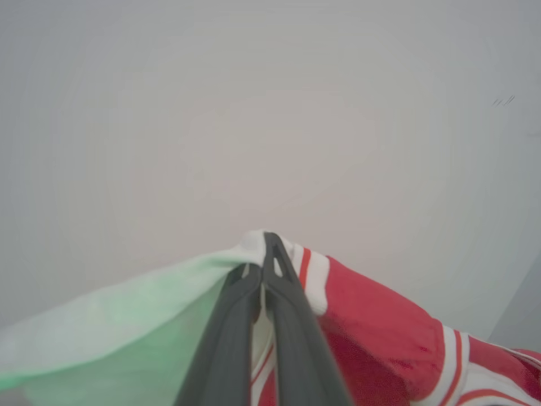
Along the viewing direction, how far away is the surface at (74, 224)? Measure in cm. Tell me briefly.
Looking through the camera, the surface at (74, 224) is about 27.1 cm away.
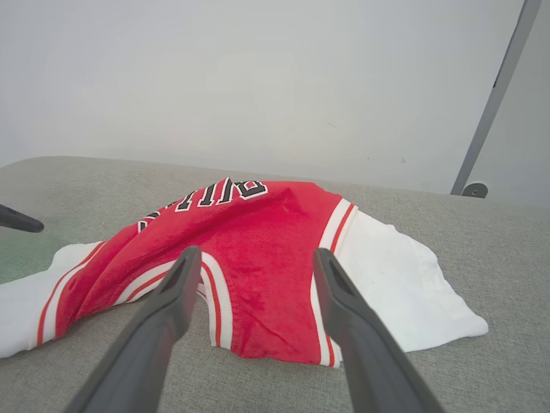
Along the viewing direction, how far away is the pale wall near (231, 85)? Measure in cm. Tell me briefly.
Looking through the camera, the pale wall near (231, 85) is about 53.7 cm away.
